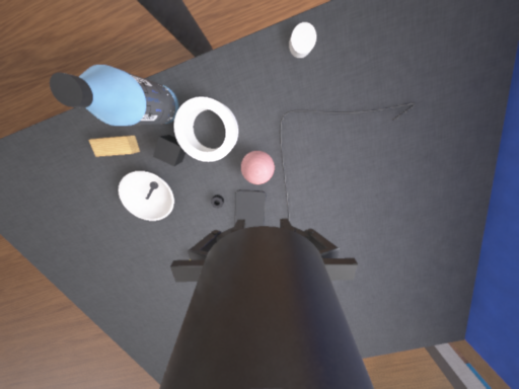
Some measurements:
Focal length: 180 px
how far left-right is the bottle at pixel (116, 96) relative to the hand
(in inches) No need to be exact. About 7 in left, I think.
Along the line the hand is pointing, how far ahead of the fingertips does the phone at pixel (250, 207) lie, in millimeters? Still 236 mm.
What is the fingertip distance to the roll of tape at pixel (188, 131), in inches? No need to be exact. The gap is 11 in.
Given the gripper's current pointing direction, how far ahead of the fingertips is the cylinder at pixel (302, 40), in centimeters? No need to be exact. 24 cm or so.
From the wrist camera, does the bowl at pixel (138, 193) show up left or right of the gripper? I'm going with left.
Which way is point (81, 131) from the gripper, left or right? Left.
